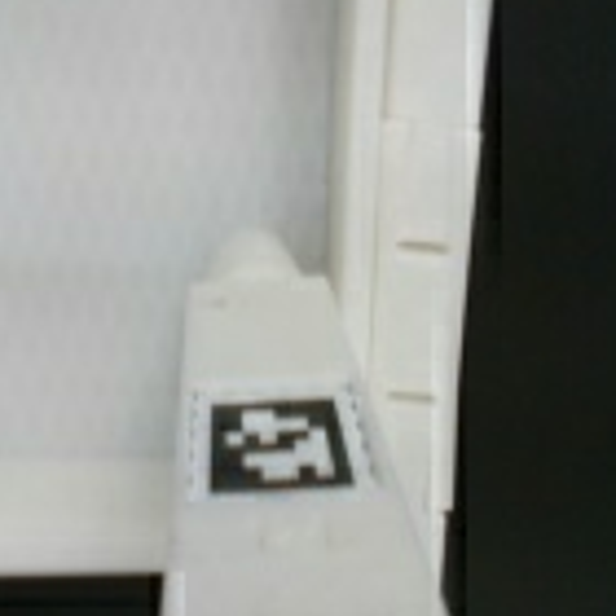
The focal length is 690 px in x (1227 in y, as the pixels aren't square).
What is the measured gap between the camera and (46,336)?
0.585 ft

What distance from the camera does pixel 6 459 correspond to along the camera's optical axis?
180 mm

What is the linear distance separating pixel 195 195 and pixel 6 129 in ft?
0.157

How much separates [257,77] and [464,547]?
96 millimetres

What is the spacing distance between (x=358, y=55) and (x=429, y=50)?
16 millimetres

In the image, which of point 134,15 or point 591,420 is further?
point 591,420

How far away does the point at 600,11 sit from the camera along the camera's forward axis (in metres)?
0.187

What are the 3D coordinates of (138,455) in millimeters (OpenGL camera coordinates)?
(-46, -23, -185)

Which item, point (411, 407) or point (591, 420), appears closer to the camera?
point (411, 407)

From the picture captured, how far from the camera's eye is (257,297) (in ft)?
0.412

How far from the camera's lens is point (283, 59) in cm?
17.7

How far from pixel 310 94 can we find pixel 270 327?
2.76 inches

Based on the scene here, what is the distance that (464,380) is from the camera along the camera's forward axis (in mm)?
196

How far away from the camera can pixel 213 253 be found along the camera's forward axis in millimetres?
181

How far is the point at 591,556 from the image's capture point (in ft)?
0.682

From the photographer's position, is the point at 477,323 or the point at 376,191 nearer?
the point at 376,191

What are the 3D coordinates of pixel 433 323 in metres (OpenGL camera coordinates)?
(0.029, -0.002, -0.163)

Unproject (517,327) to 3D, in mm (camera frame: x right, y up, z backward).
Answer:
(57, -3, -196)

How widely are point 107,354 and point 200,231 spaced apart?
0.031 m

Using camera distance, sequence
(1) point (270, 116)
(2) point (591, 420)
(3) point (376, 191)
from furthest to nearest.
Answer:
(2) point (591, 420)
(1) point (270, 116)
(3) point (376, 191)

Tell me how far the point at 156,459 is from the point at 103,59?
6.1 centimetres

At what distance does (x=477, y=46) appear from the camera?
156mm

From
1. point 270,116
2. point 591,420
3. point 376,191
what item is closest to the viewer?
point 376,191
